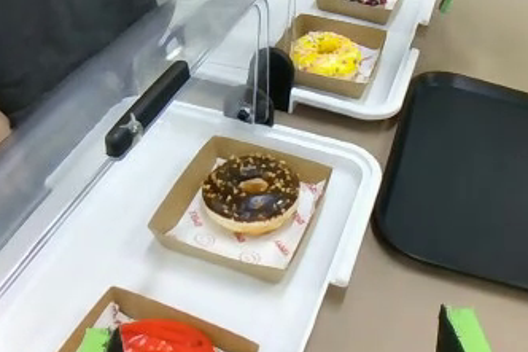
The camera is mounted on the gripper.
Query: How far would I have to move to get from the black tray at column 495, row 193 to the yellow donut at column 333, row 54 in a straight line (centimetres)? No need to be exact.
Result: Just about 27 cm.
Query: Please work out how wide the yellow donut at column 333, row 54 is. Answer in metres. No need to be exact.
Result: About 0.09 m, judging by the image.
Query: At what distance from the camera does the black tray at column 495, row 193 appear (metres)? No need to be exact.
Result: Close to 0.59 m.
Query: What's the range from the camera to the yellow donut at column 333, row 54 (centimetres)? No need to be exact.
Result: Depth: 73 cm.
